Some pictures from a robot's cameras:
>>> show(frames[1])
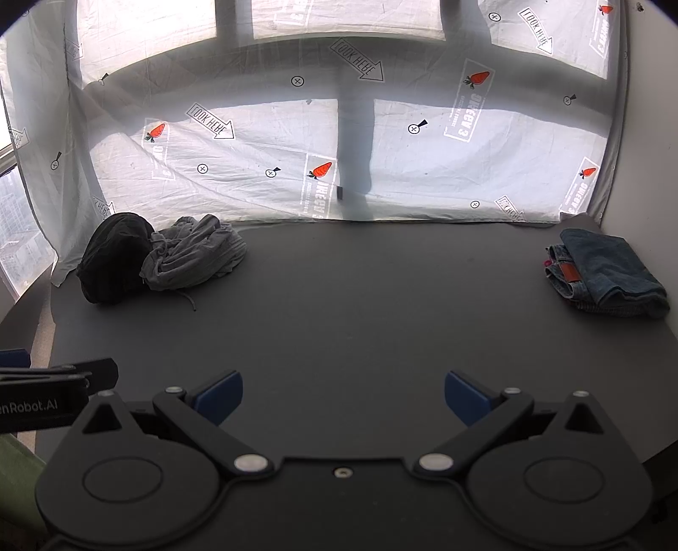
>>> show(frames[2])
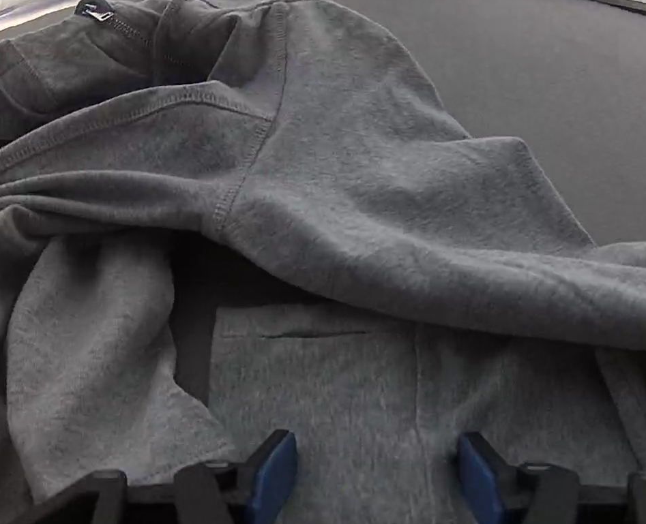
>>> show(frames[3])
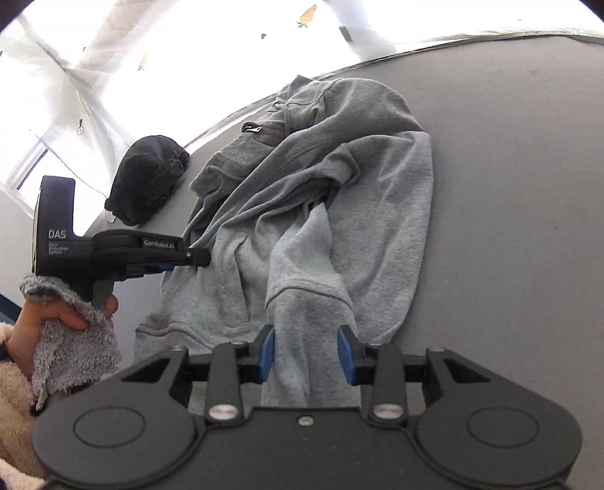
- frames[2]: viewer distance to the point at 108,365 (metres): 0.14
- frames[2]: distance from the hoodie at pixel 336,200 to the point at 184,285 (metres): 0.06
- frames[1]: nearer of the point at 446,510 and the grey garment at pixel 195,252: point at 446,510
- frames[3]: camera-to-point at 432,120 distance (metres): 0.34
